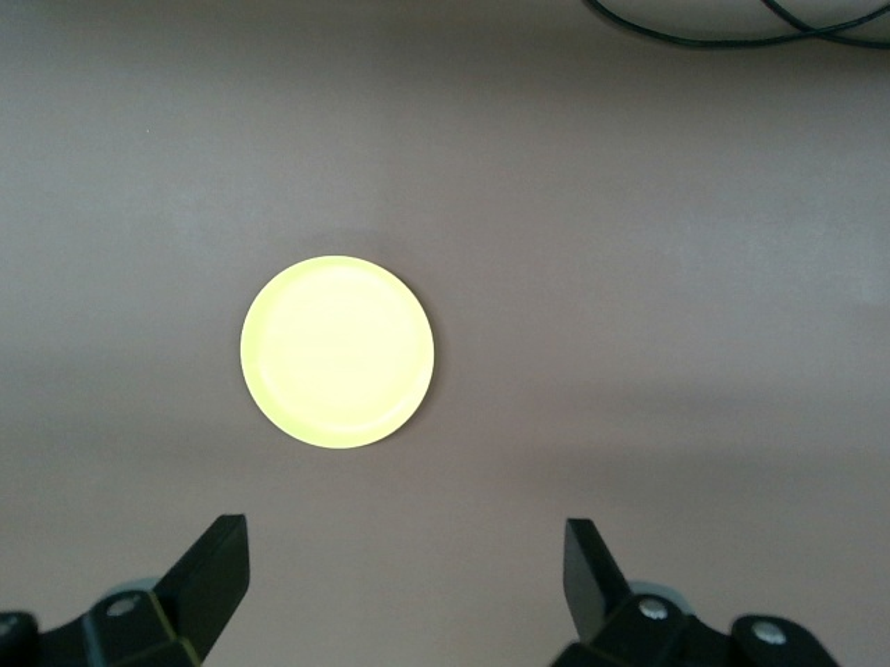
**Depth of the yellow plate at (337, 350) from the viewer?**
About 52.7 cm

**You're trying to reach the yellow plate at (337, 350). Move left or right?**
Left

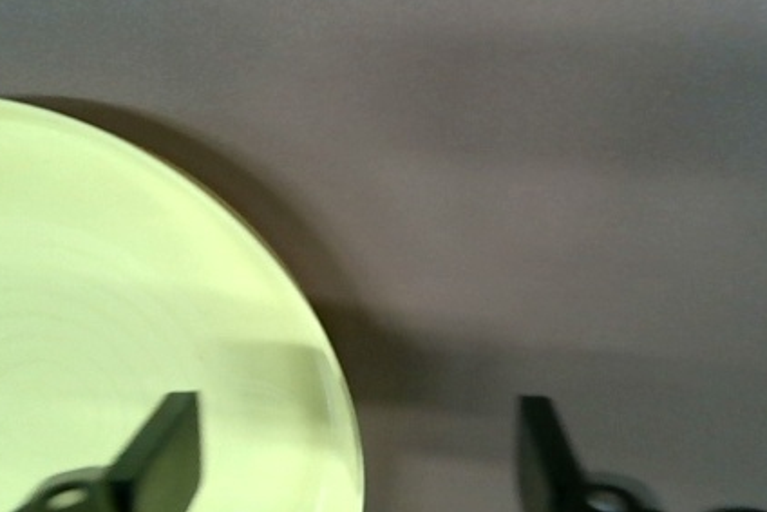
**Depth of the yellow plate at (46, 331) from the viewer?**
About 18.1 cm

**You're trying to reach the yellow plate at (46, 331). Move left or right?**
Left

